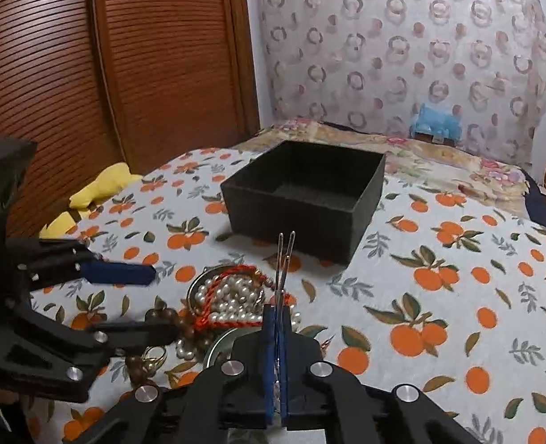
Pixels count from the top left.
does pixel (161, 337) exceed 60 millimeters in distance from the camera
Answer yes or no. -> Yes.
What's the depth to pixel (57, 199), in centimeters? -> 70.5 centimeters.
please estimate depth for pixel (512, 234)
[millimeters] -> 229 millimeters.
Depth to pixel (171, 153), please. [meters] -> 1.074 meters.
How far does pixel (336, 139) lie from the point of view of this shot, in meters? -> 1.358 meters.
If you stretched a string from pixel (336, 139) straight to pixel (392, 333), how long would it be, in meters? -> 1.315 meters.
